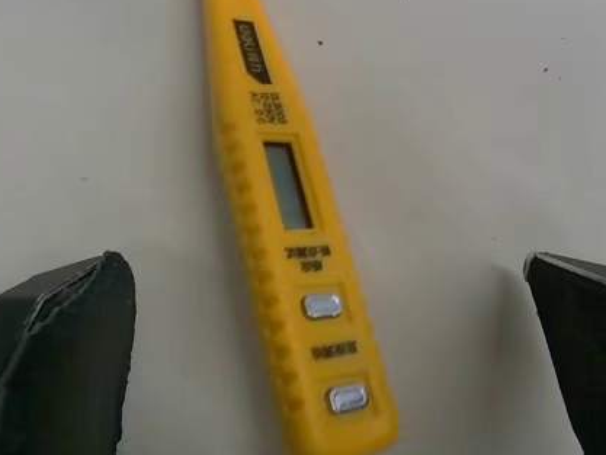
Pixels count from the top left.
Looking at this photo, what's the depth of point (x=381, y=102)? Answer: In this image, the depth of point (x=381, y=102) is roughly 11.7 cm.
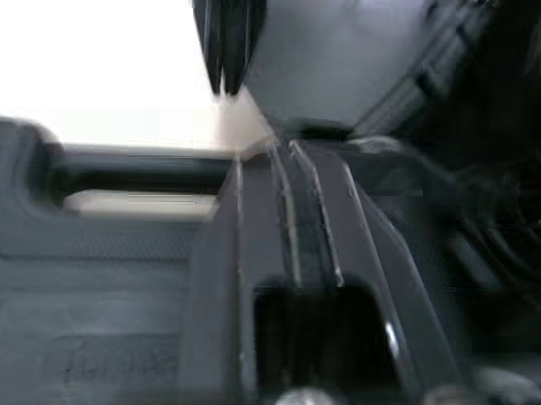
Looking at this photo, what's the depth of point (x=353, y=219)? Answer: In this image, the depth of point (x=353, y=219) is roughly 6.5 cm.
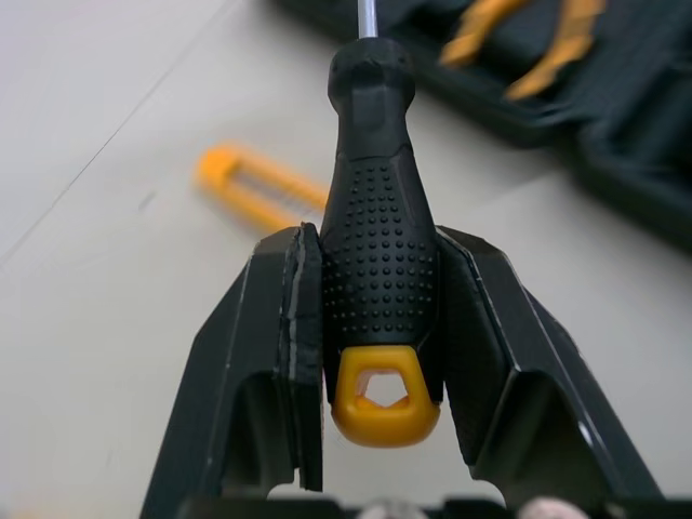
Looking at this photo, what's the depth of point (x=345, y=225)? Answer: In this image, the depth of point (x=345, y=225) is roughly 8.2 cm.
